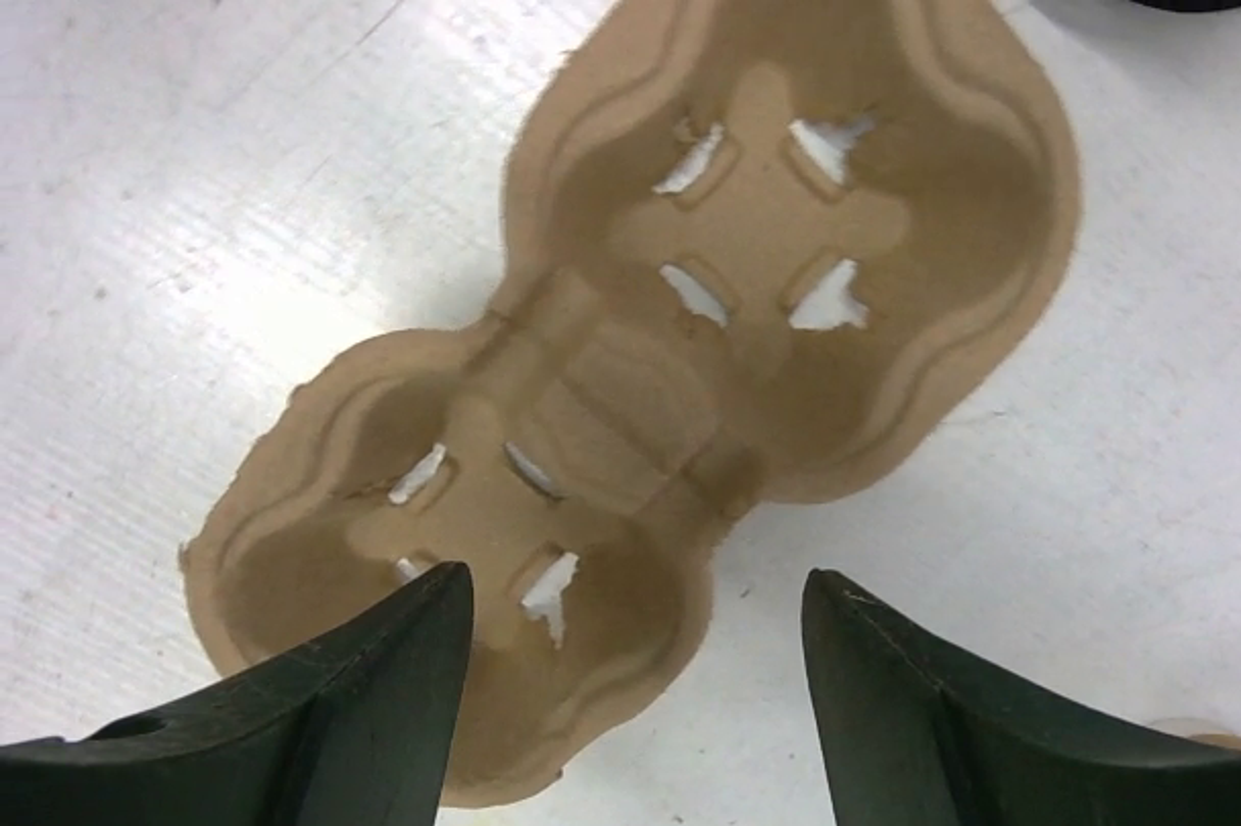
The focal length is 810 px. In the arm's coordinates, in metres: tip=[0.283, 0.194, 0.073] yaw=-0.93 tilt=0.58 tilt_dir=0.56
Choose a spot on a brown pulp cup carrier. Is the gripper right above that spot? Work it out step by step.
Brown pulp cup carrier: pixel (731, 162)
Spot straight below the gripper: (628, 532)
Offset right in the image ≈ 0.027 m
Offset up in the image ≈ 0.081 m
Image right, in the arm's axes = (cos(yaw), sin(yaw)) = (cos(-0.93), sin(-0.93)) = (0.598, -0.802)
Image up, in the arm's axes = (-sin(yaw), cos(yaw)) = (0.802, 0.598)
Move = offset right × image right + offset up × image up = 0.027 × (0.598, -0.802) + 0.081 × (0.802, 0.598) = (0.081, 0.027) m
New position = tip + move = (0.283, 0.194) + (0.081, 0.027) = (0.364, 0.221) m
Distance to move = √(0.081² + 0.027²) = 0.085 m
Lined up (within 0.02 m)? 0.085 ≥ 0.02, so no
